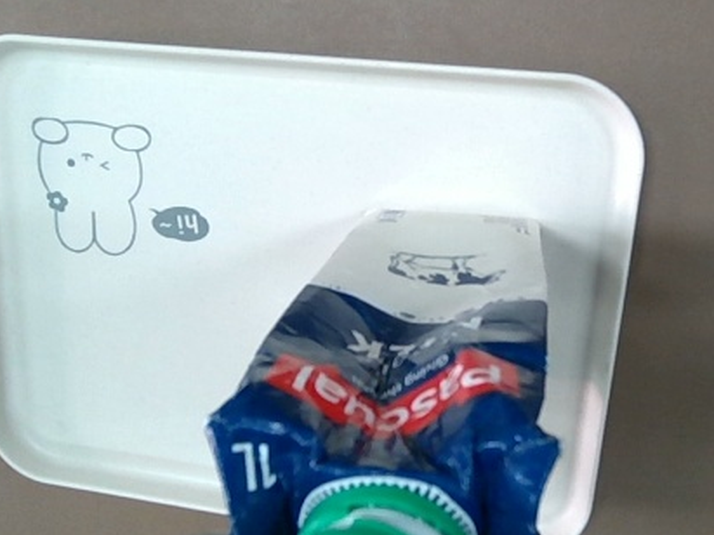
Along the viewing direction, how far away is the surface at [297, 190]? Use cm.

30.7 centimetres

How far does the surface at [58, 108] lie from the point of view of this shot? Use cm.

33.1 centimetres

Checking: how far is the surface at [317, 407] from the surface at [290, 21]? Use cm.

22.1 centimetres

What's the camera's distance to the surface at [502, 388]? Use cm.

11.6 centimetres

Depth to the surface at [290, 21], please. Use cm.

29.3 centimetres

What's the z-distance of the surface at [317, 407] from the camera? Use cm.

11.5 centimetres

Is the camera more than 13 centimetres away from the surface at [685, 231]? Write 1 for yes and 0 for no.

1

